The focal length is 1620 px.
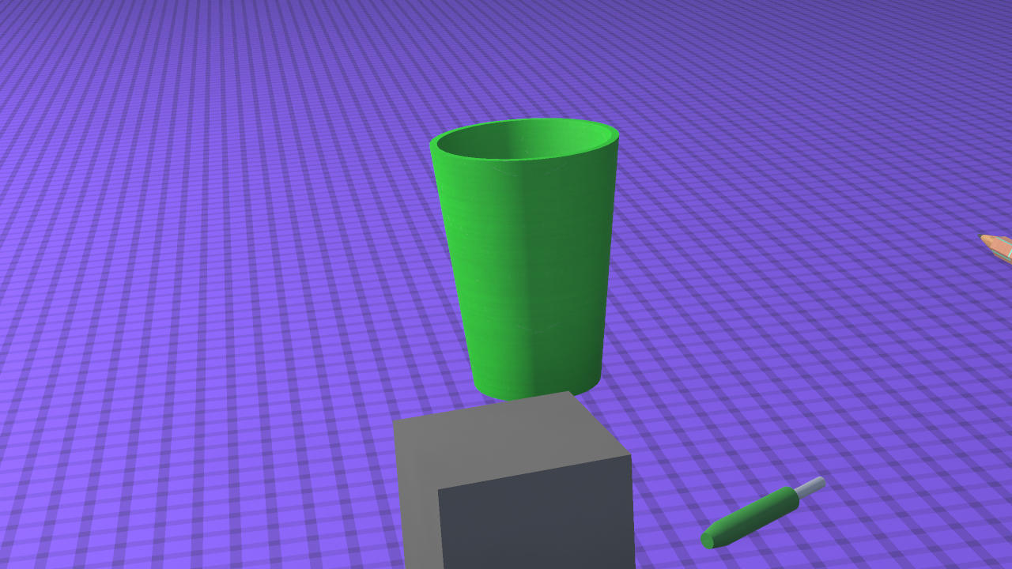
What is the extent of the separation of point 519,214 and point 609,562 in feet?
0.60

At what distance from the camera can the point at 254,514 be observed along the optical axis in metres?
0.57

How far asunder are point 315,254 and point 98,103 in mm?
534

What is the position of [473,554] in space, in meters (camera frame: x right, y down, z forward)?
(-0.009, 0.077, 0.463)

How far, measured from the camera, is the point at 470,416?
504mm

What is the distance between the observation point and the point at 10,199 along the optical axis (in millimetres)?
1038

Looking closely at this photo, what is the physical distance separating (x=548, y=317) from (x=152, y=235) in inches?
14.57

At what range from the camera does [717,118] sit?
114.8 cm

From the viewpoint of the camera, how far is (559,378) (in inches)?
25.74

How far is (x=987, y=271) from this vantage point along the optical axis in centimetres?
78.4

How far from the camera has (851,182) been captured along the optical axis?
0.96 metres

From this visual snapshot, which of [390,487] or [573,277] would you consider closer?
[390,487]

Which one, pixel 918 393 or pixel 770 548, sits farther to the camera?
pixel 918 393

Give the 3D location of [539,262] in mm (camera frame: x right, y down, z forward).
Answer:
(13, -8, 632)

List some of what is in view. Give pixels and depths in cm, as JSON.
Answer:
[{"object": "cup", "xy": [530, 248], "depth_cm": 62.9}]

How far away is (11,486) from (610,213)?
0.25m

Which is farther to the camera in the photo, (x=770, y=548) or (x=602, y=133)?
(x=602, y=133)

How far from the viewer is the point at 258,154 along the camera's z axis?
1.12 m
